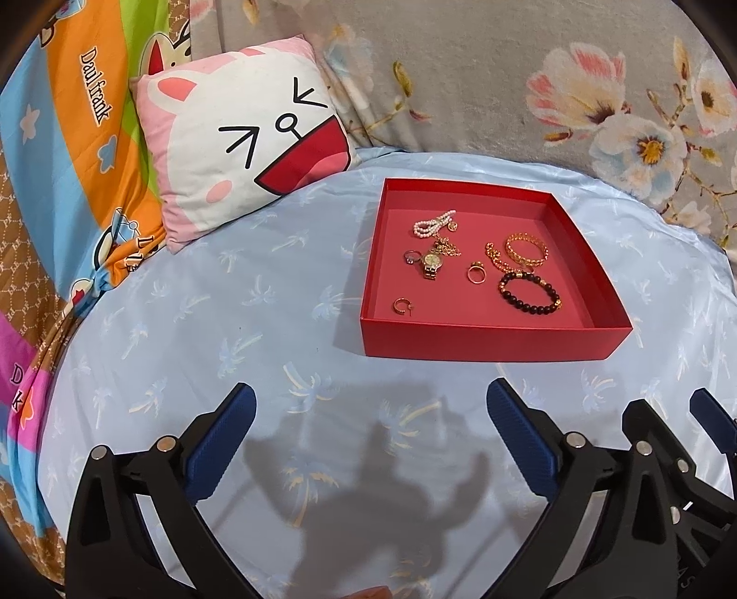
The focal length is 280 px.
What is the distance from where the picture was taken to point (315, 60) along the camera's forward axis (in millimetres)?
415

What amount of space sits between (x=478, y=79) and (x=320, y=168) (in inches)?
12.21

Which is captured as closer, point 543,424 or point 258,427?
point 543,424

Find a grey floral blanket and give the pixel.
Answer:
(507, 69)

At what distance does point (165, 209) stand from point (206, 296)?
0.616ft

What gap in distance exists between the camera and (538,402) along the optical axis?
18.8cm

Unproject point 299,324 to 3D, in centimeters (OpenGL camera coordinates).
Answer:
(-6.4, -2.3, -25.7)

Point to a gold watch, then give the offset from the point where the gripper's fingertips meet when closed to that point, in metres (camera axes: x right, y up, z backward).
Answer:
(433, 264), offset (0.066, 0.071, -0.152)

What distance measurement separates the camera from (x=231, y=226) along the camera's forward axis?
1.282ft

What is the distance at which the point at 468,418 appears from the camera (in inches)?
7.40

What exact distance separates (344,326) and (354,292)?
0.137 ft

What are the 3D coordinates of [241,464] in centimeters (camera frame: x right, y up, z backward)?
(-9.4, -12.1, -16.9)

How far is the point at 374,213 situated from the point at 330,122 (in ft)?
0.658

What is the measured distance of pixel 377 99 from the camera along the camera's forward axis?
43.7 cm

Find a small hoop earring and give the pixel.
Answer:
(402,305)

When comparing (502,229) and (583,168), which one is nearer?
(502,229)

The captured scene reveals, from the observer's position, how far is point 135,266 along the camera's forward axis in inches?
13.26

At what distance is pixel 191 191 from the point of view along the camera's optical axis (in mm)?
332

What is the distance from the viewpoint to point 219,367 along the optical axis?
0.742ft

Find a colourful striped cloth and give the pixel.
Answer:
[55, 138]

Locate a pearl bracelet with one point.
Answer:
(433, 225)

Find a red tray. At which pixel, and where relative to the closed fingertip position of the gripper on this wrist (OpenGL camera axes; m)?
(488, 343), offset (0.090, 0.002, -0.066)

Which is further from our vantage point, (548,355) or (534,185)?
(534,185)
